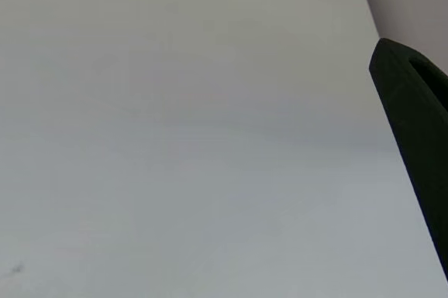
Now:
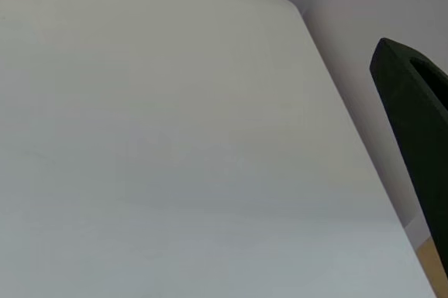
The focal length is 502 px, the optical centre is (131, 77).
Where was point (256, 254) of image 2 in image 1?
[260, 179]
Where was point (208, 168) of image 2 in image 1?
[220, 85]
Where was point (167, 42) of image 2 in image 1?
out of view
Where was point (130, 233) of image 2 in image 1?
[132, 150]
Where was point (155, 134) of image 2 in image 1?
[167, 44]
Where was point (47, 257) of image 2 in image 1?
[44, 170]
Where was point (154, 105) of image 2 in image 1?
[168, 12]
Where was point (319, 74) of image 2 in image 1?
out of view
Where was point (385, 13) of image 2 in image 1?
out of view
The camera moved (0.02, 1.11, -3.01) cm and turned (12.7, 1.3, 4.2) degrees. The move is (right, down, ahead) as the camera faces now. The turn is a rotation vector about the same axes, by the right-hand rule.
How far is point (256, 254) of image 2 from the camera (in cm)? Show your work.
Match in image 1: (260, 179)
Lens distortion: small
With the camera's turn undone = (260, 179) rotated by (-12.7, -1.3, -4.2) degrees = (268, 291)
Shift in y = 291 - 254 = 37 px
Pixels from centre = 291 - 77 = 214 px
Depth = (focal length * move down - pixels from centre * move ahead) / shift = (502 * 1.11 - 214 * (-3.01)) / 37 = (557.22 - (-644.14)) / 37 = 1201.36 / 37 = 32.5 cm
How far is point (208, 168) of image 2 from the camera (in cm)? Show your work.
Match in image 1: (220, 85)
Lens distortion: small
With the camera's turn undone = (220, 85) rotated by (-12.7, -1.3, -4.2) degrees = (215, 192)
Shift in y = 192 - 168 = 24 px
Pixels from centre = 192 - 77 = 115 px
Depth = (focal length * move down - pixels from centre * move ahead) / shift = (502 * 1.11 - 115 * (-3.01)) / 24 = (557.22 - (-346.15)) / 24 = 903.37 / 24 = 37.6 cm
